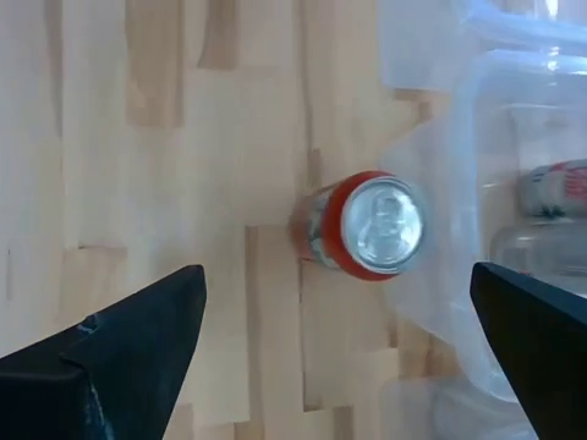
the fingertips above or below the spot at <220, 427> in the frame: Above.
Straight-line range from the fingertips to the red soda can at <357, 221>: 4 inches.
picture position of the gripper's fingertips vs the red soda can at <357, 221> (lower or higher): Lower.
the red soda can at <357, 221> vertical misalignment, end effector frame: 1 inch down.
